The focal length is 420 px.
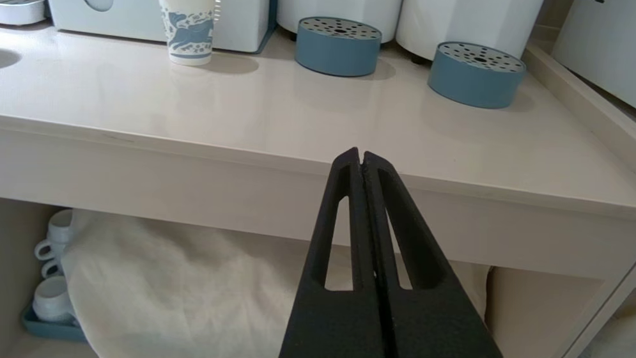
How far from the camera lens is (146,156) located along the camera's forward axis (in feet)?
1.284

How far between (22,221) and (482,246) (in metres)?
0.712

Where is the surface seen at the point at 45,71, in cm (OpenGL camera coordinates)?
(-30.4, 12.0, -46.9)

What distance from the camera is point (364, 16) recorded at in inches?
24.92

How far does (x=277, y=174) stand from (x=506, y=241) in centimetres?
23.9

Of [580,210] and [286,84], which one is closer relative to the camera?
[580,210]

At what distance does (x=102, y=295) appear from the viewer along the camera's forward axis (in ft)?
2.209

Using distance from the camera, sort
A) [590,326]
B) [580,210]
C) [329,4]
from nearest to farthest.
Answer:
[580,210], [590,326], [329,4]

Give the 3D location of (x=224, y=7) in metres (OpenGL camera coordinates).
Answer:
(-0.125, 0.227, -0.555)

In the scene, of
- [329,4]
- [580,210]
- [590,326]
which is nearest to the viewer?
[580,210]

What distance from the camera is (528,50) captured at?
72.2 centimetres

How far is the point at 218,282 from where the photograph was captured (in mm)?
657

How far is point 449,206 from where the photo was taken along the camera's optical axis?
1.295 feet

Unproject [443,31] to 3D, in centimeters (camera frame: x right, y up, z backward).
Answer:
(18.3, 21.7, -60.7)

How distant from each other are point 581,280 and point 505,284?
0.646ft

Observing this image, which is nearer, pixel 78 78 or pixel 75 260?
pixel 78 78

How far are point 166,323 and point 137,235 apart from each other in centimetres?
15.0

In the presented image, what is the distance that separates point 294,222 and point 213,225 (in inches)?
3.43

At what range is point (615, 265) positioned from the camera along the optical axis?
0.431 m

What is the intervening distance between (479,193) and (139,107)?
0.343m

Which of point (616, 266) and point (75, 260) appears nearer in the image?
point (616, 266)

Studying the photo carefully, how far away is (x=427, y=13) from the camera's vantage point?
61.2 centimetres

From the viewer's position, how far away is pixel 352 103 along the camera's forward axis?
0.497 meters
